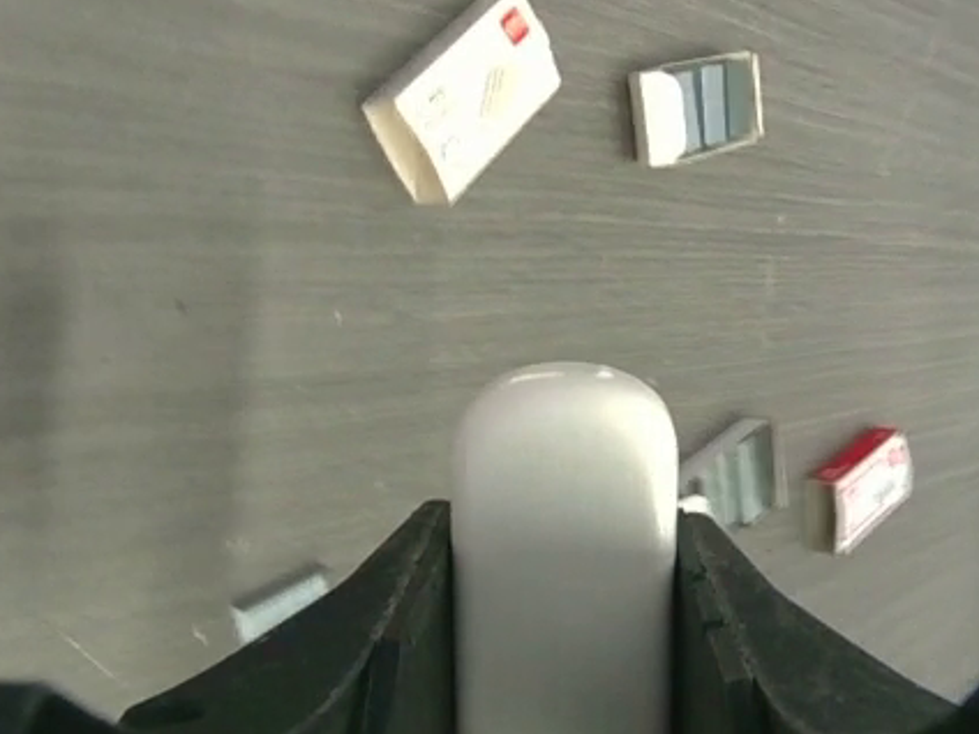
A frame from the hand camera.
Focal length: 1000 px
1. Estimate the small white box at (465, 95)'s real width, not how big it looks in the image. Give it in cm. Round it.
3cm
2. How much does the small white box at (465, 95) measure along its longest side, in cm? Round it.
6cm
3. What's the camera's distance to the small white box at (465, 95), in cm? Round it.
25cm
